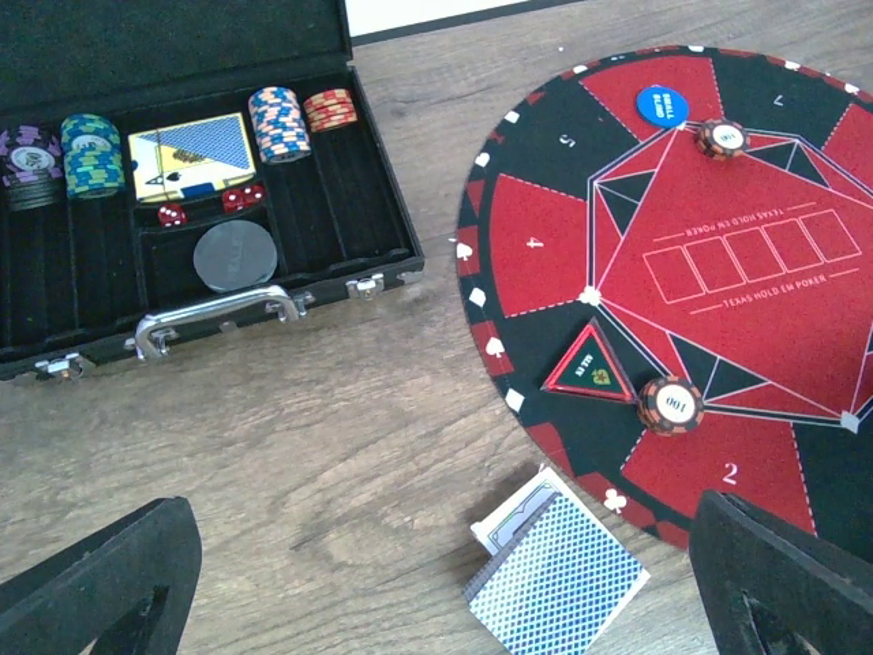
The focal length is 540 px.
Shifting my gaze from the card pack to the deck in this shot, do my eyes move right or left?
Right.
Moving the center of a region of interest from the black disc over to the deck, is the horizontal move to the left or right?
Right.
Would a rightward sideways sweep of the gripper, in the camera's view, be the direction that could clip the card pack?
No.
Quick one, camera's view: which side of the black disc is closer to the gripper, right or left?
Right.
